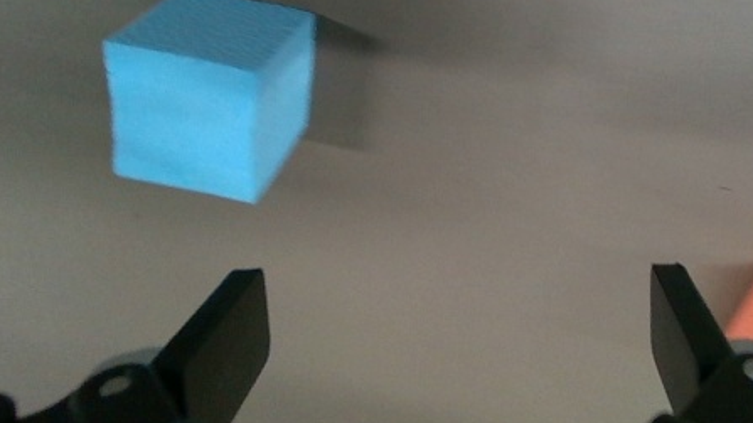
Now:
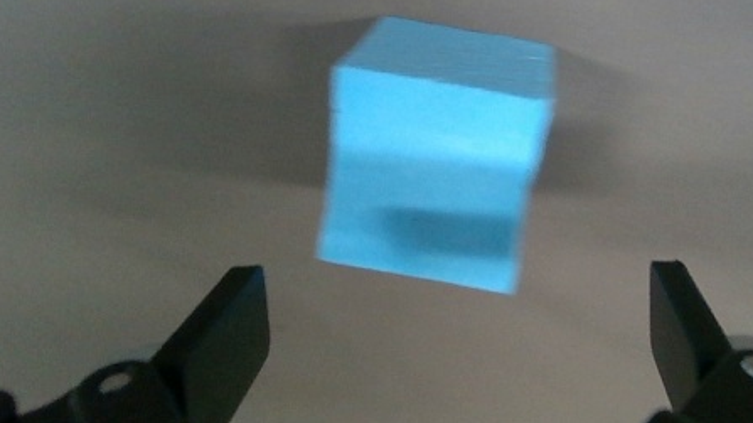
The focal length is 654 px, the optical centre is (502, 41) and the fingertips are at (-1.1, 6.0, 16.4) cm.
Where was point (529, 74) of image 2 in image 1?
[266, 46]
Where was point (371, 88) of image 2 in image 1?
[130, 63]
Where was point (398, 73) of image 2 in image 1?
[148, 47]
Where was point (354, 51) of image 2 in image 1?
[130, 24]
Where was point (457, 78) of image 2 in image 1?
[195, 50]
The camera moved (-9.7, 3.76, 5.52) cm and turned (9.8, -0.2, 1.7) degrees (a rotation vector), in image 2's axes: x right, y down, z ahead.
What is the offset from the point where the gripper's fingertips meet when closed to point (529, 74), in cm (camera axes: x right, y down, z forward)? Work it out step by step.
Same point in image 1: (266, 46)
Lens distortion: small
Corrected for the turn = (266, 46) rotated by (-9.8, 0.2, -1.7) degrees = (267, 166)
Disparity in x = 267 − 529 = -262 px
Pixels from centre = 267 − 502 = -235 px
Depth = (focal length × move right − pixels from centre × move ahead) ÷ disparity = (654 × (-9.7) − (-235) × 5.52) ÷ (-262) = (-6343.8 − (-1297.2)) ÷ (-262) = -5046.6 ÷ (-262) = 19.3 cm
Right of the camera = (x − centre x) × depth ÷ focal length = (529 − 502) × 19.3 ÷ 654 = 0.8 cm
Down from the camera = (y − centre y) × depth ÷ focal length = (74 − 41) × 19.3 ÷ 654 = 1.0 cm
From the fingertips = (right, down, depth) − fingertips = (0.8, 1.0, 19.3) − (-1.1, 6.0, 16.4) = (1.9, -5.0, 2.9) cm
Would closing now pinch that exact spot? no
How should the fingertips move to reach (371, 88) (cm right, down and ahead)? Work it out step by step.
Same point in image 1: (130, 63)
Lens distortion: small
Corrected for the turn = (130, 63) rotated by (-9.8, 0.2, -1.7) degrees = (127, 188)
Disparity in x = 127 − 371 = -244 px
Pixels from centre = 127 − 502 = -375 px
Depth = (focal length × move right − pixels from centre × move ahead) ÷ disparity = (654 × (-9.7) − (-375) × 5.52) ÷ (-244) = (-6343.8 − (-2070)) ÷ (-244) = -4273.8 ÷ (-244) = 17.5 cm
Right of the camera = (x − centre x) × depth ÷ focal length = (371 − 502) × 17.5 ÷ 654 = -3.5 cm
Down from the camera = (y − centre y) × depth ÷ focal length = (88 − 41) × 17.5 ÷ 654 = 1.3 cm
From the fingertips = (right, down, depth) − fingertips = (-3.5, 1.3, 17.5) − (-1.1, 6.0, 16.4) = (-2.4, -4.7, 1.1) cm
Would closing now pinch that exact spot? no
